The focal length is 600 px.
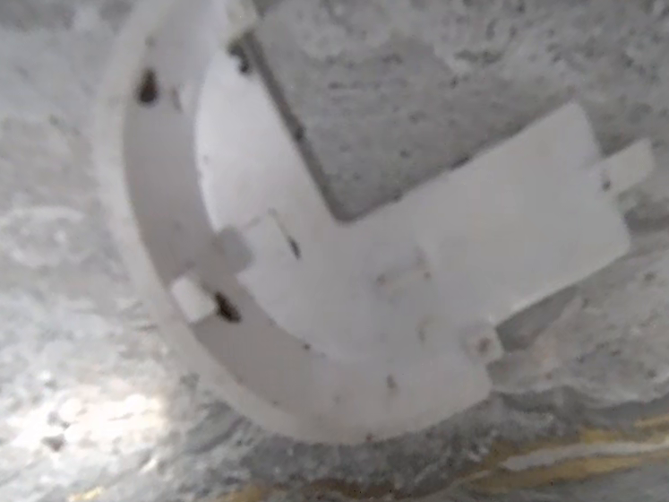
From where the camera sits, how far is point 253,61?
0.065m

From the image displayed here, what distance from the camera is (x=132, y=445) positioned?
7.5cm

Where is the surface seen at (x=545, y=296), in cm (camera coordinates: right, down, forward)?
(2.6, 0.5, 7.1)

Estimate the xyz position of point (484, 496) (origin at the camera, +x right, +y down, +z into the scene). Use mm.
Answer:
(20, 31, 77)

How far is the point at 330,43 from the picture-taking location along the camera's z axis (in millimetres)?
65

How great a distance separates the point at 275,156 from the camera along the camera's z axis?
6.7 centimetres

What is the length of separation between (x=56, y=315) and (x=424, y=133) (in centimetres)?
4.5

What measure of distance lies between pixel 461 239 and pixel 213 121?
0.030m

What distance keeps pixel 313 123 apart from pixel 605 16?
0.032m

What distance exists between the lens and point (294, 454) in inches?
2.97

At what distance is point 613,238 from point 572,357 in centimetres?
1.5

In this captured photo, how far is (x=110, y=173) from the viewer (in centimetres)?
6.7

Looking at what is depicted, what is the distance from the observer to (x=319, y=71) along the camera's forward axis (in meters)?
0.066

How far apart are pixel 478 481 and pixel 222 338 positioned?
38mm

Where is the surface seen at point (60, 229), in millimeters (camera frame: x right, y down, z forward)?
(-30, -2, 70)

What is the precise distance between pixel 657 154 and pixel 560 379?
0.027 m

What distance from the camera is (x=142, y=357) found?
7.2 cm

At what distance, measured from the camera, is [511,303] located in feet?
0.234
